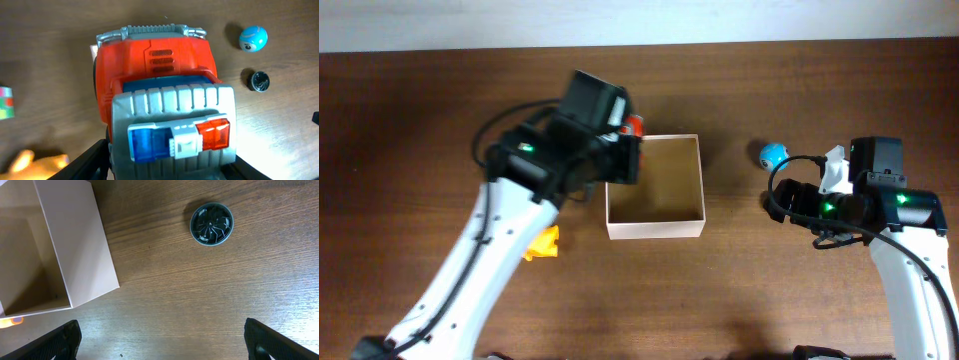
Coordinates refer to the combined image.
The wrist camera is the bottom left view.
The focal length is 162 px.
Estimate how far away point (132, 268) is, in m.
0.279
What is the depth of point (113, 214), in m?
0.274
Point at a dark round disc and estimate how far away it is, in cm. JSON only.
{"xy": [211, 223], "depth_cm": 19.7}
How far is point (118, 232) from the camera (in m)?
0.276
